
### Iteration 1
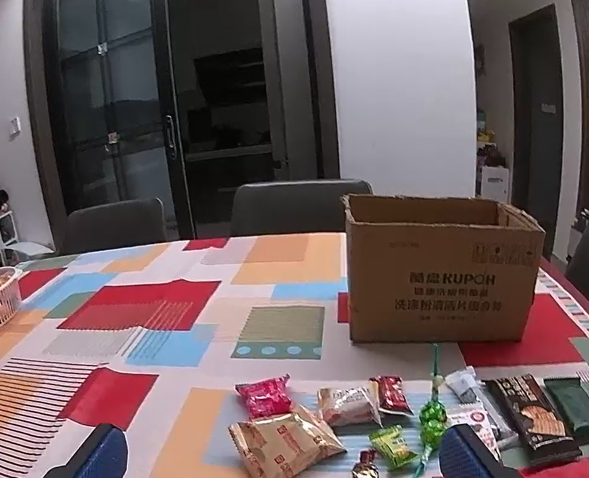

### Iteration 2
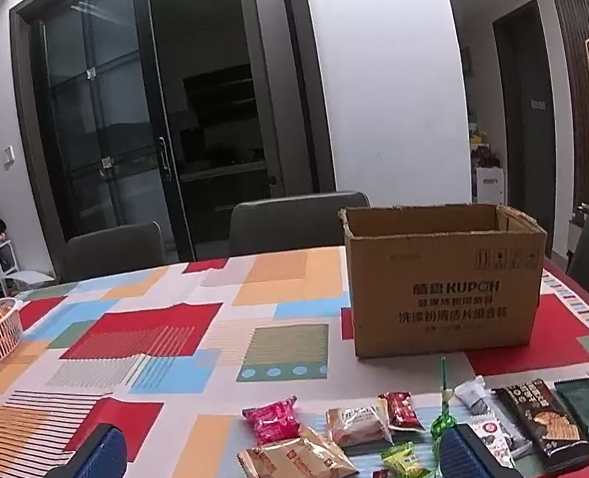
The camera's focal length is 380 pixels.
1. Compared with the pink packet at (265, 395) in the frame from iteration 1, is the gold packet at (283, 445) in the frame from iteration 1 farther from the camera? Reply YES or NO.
NO.

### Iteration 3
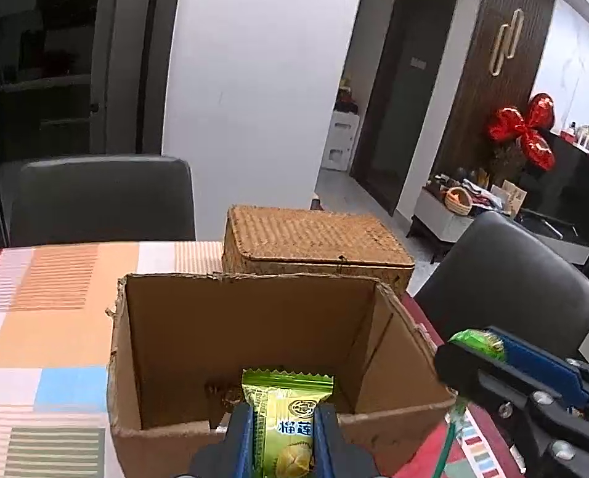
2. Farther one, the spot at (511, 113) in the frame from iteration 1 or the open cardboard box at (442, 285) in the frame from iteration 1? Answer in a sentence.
The spot at (511, 113) in the frame from iteration 1 sits farther back.
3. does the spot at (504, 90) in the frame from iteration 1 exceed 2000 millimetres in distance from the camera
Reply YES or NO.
YES.
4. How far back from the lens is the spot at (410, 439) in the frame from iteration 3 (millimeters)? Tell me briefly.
Roughly 239 millimetres from the viewpoint.
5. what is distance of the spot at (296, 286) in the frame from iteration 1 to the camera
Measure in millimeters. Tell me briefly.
606 millimetres from the camera.
